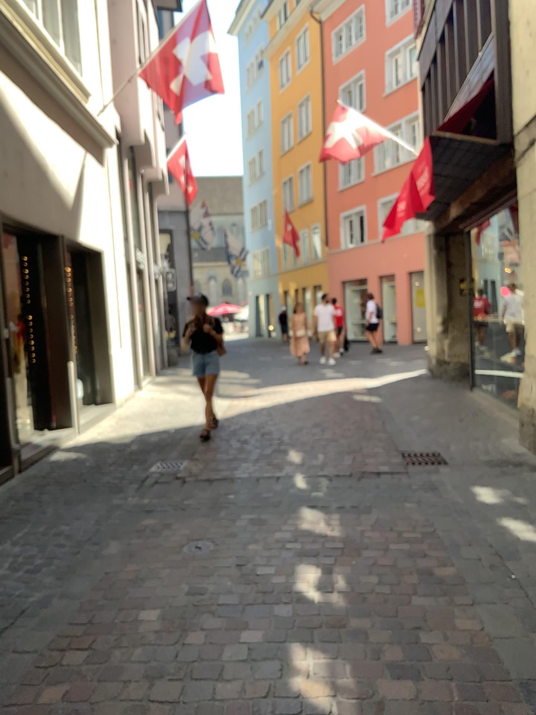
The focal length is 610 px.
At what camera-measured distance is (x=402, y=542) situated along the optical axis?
3.51 metres

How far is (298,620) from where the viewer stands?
2656 millimetres

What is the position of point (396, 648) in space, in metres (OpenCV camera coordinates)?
(0.51, 1.17, 2.42)

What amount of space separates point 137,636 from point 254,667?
1.94 feet

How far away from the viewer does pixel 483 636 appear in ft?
8.19

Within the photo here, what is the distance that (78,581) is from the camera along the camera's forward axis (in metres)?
3.23

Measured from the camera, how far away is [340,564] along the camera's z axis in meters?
3.23

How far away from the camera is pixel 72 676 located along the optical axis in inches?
93.3

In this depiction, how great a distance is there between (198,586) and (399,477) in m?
2.32

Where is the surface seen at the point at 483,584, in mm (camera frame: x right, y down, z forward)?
(1047, 1117, 2965)

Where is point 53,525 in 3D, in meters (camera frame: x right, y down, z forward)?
(-1.46, 1.15, 4.10)

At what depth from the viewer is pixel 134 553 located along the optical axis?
11.7 ft

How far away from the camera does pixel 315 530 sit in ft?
12.3

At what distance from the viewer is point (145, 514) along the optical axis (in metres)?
4.25
